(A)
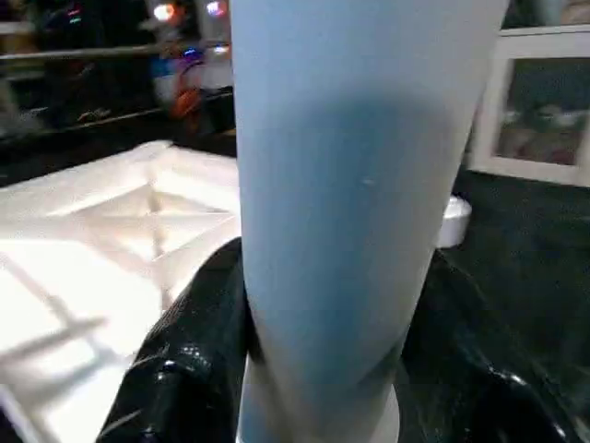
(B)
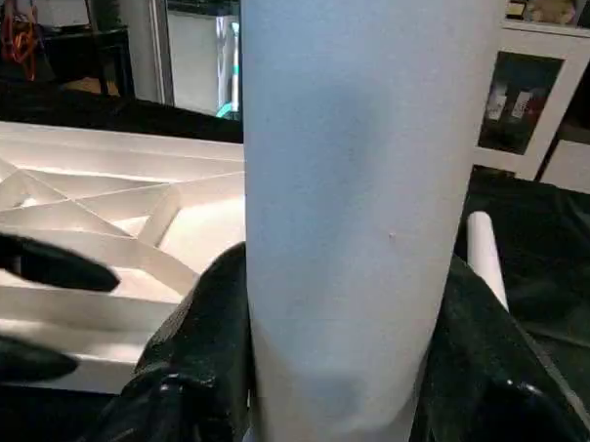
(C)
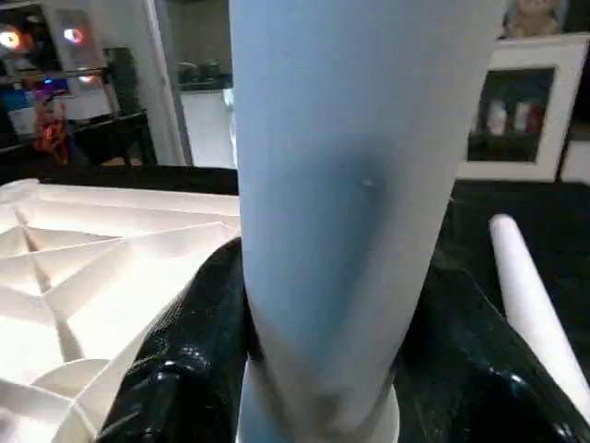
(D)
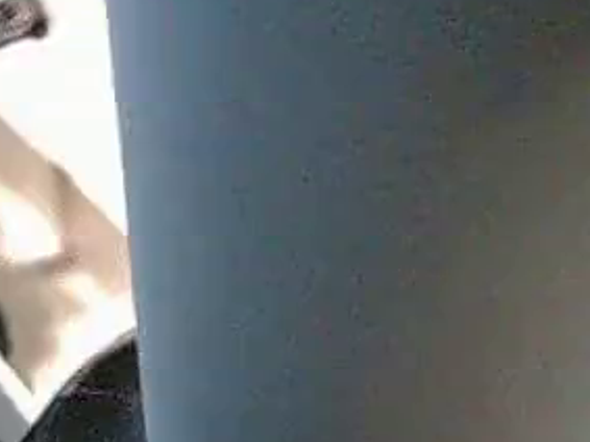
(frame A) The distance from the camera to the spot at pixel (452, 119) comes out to 0.056 m.
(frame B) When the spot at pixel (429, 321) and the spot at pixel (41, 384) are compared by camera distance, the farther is the spot at pixel (41, 384).
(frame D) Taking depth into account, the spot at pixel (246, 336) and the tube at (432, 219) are 0.016 m apart.
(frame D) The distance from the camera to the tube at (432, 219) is 0.048 m.
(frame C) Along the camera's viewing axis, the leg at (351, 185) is 0.051 m out.
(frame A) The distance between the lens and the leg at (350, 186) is 0.057 m.
